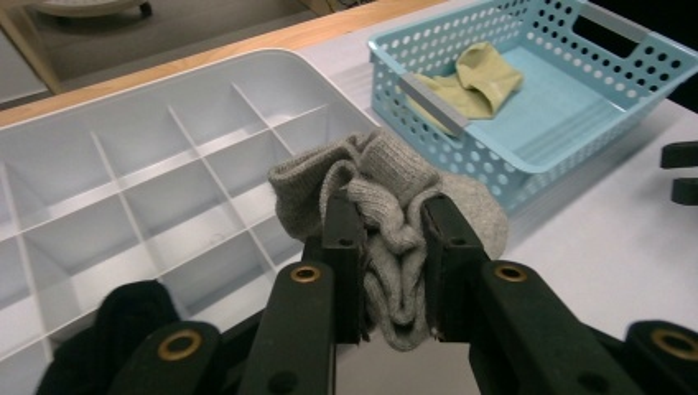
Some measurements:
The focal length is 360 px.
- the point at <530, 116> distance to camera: 41.7 centimeters.
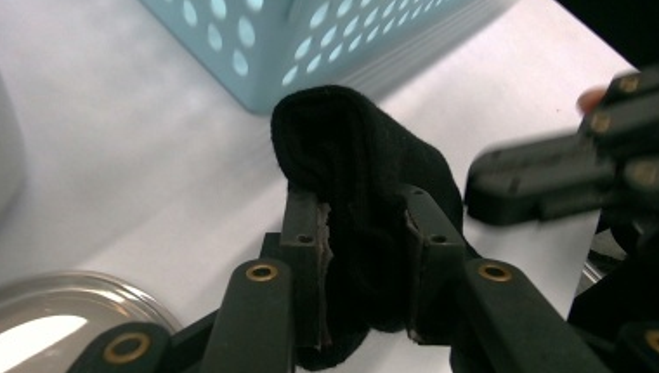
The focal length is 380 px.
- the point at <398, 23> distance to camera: 20.5 centimeters.
